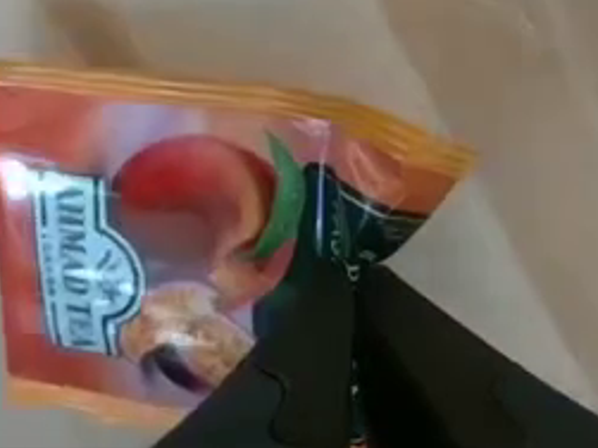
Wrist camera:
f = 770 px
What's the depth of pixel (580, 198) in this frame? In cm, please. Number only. 13.0
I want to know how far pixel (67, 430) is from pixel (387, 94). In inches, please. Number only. 3.8
